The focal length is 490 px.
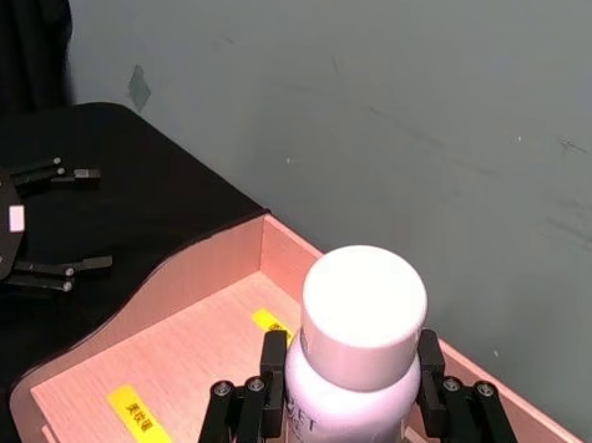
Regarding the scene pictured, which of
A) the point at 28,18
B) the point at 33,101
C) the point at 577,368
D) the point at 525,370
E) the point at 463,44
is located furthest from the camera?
the point at 33,101

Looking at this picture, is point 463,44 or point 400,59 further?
point 400,59

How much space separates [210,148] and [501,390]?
51.0 centimetres

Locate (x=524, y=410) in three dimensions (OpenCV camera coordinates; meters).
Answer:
(0.118, 0.098, 0.251)

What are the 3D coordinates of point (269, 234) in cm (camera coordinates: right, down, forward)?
(-1.9, 0.9, 36.6)

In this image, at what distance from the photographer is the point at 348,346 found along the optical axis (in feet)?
0.395

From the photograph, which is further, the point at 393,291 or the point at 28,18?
the point at 28,18

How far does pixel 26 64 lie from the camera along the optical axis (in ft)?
2.811

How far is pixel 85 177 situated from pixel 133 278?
0.493ft

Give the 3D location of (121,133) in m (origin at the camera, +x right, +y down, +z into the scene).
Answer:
(-0.257, -0.130, 0.735)

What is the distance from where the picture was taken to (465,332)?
18.16 inches

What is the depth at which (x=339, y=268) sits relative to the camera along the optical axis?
138 millimetres

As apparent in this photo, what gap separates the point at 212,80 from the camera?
613 millimetres

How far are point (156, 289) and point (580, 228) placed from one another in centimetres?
30.1

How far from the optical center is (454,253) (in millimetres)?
437

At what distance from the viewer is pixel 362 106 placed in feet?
1.491

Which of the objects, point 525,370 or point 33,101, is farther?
point 33,101

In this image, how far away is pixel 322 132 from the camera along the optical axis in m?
0.505

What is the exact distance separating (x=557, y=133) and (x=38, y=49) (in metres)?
0.845

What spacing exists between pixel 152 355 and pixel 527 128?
30.4 cm

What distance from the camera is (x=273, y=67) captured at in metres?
0.524

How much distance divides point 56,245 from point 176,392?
11.39 inches

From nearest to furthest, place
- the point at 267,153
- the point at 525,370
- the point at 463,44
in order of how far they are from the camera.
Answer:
the point at 463,44 < the point at 525,370 < the point at 267,153
